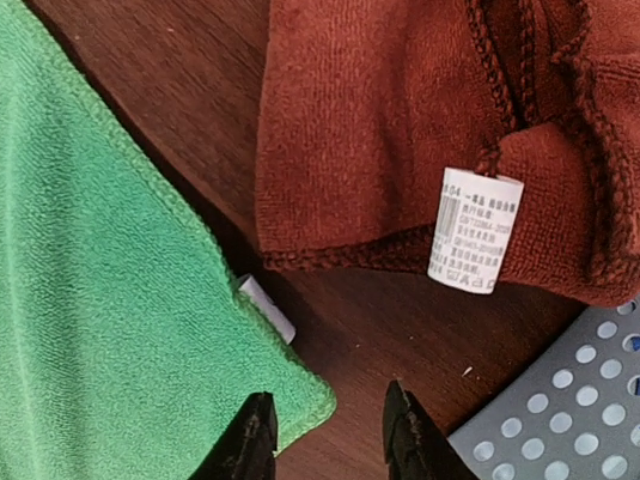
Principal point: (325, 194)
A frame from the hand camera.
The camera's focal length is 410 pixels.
Question: Report the 3D vector pointing from the gripper's fingertips to the white label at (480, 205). Axes: x right, y down, z forward. Units: cm.
Answer: [3.0, -5.2, -1.4]

